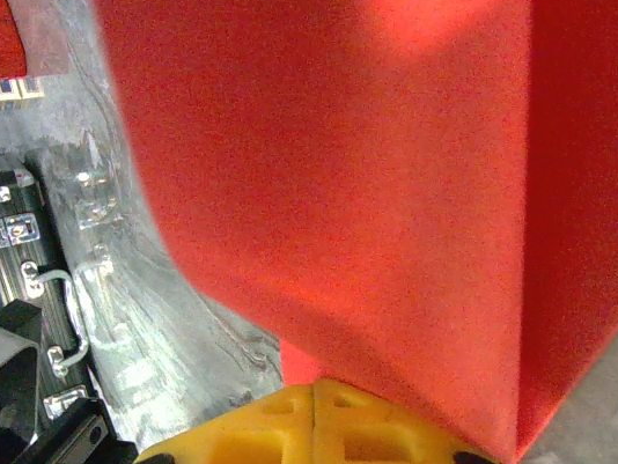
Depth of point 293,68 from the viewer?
The depth is 8 centimeters.
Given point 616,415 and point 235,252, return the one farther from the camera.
Point 235,252 sits farther back.
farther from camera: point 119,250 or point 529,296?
Point 119,250 is further.
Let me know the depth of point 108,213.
23 centimeters.
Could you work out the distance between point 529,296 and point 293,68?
They're about 5 centimeters apart.
